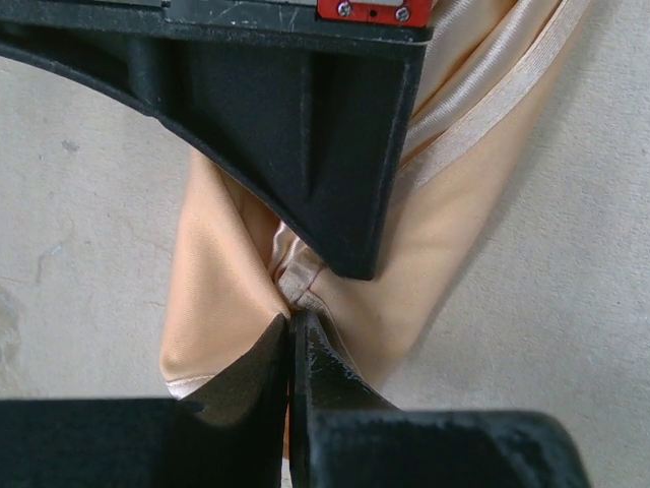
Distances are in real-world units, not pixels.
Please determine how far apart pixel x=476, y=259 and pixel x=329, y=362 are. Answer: ~7.1 cm.
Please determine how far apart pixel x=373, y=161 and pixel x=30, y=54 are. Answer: ~8.2 cm.
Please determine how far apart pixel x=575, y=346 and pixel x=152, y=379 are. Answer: ~18.0 cm.
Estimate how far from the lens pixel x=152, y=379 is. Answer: ~20.8 cm.
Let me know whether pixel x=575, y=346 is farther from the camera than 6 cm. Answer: Yes.
